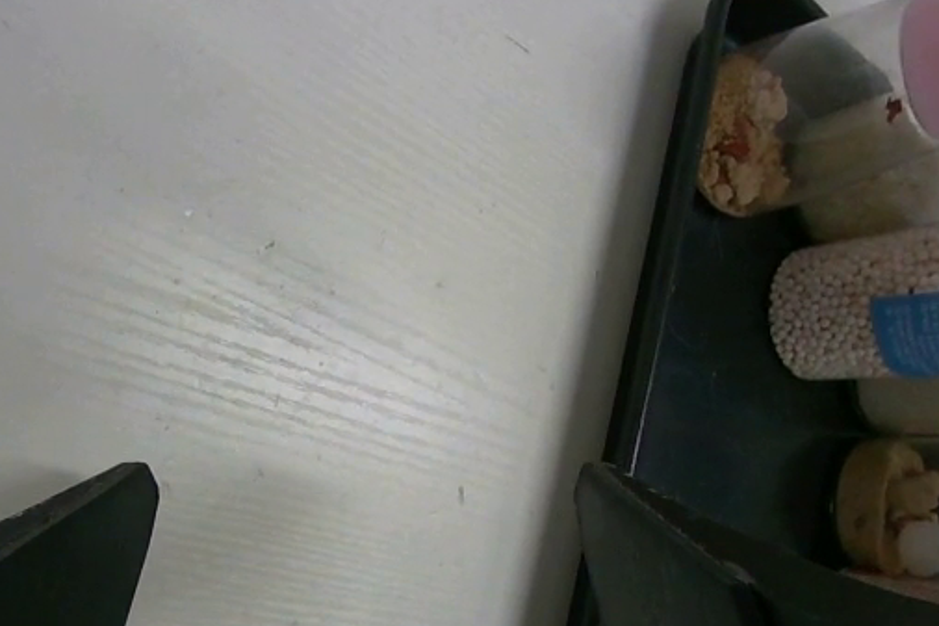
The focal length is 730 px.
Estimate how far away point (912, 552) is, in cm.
31.2
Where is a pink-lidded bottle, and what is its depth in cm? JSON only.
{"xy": [847, 97], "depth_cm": 23.3}
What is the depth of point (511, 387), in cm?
23.6
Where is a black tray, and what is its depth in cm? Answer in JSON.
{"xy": [715, 426], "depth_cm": 29.0}
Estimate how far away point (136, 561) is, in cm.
14.2
